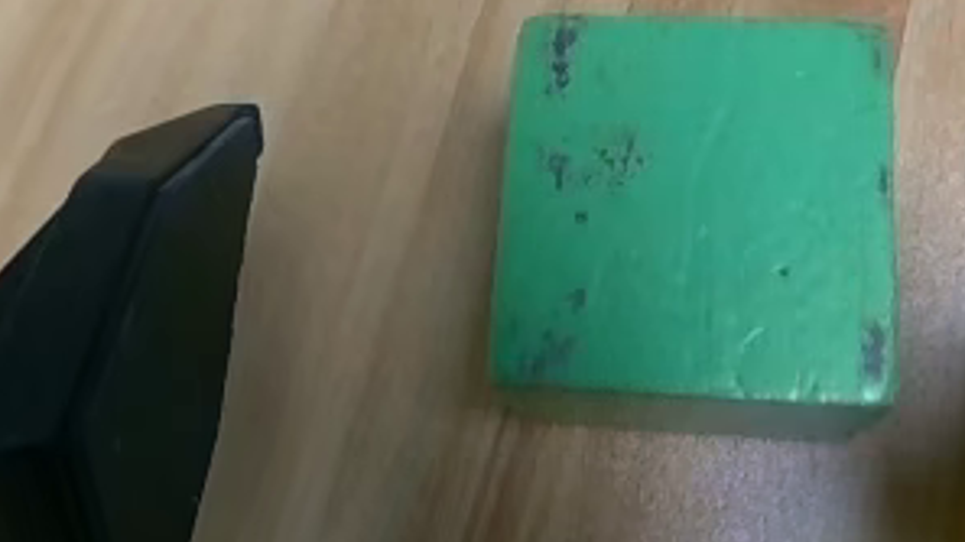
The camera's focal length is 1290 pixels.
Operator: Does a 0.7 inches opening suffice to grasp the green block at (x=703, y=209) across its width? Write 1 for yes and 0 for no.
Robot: 0
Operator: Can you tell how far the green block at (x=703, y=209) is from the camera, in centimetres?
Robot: 13.0
